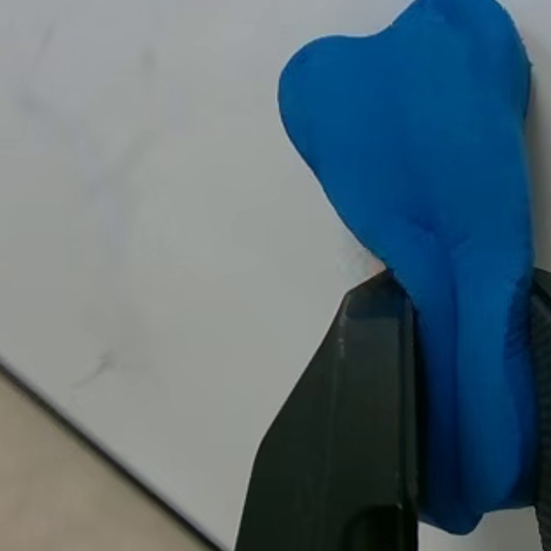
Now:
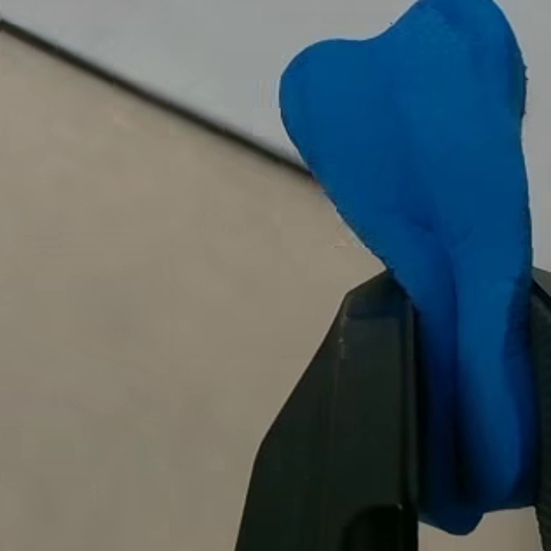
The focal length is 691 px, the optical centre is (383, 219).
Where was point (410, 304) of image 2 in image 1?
on the gripper
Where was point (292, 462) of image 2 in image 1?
on the gripper
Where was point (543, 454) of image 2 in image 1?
on the gripper
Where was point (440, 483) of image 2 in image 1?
on the gripper
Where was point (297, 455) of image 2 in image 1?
on the gripper
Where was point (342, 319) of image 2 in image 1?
on the gripper
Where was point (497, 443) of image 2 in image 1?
on the gripper
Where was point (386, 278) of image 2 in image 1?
on the gripper
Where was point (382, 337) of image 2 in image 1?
on the gripper
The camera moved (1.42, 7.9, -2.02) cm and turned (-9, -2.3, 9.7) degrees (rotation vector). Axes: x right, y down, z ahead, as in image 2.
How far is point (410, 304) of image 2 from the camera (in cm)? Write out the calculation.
In image 1: it moves with the camera, so can't triangulate
Depth ≈ 8.1 cm
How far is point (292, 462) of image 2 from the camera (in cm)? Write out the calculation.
In image 1: it moves with the camera, so can't triangulate
Depth ≈ 6.4 cm
